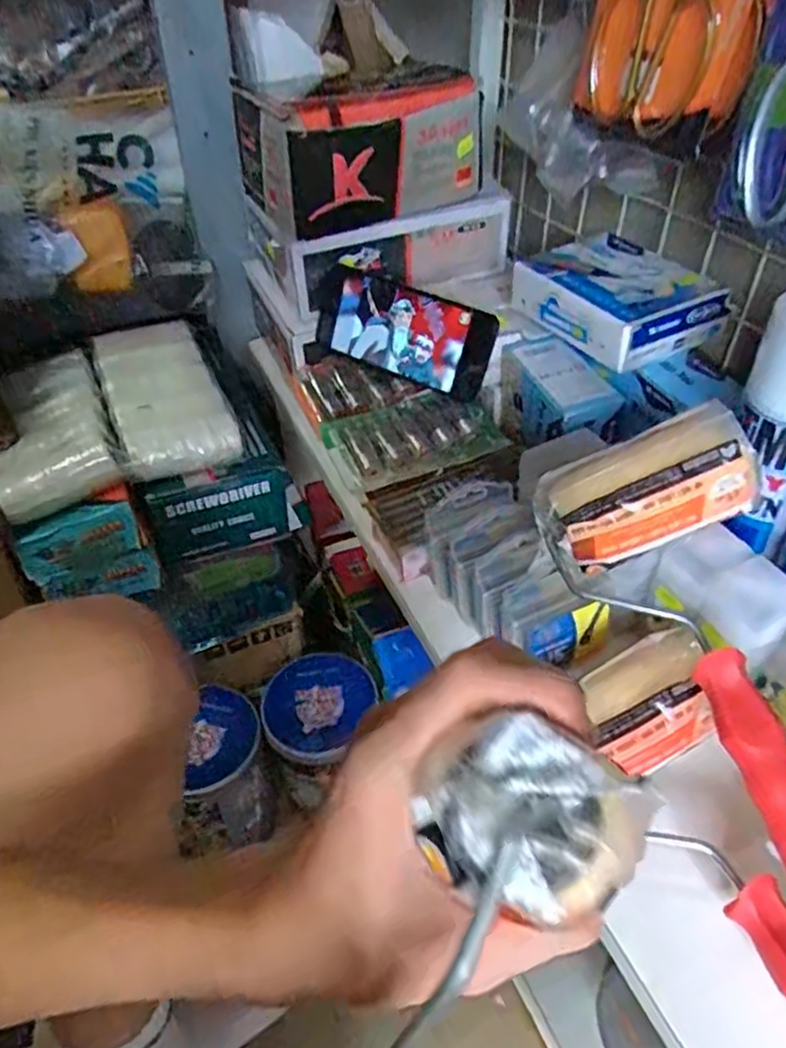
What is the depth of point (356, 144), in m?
0.553
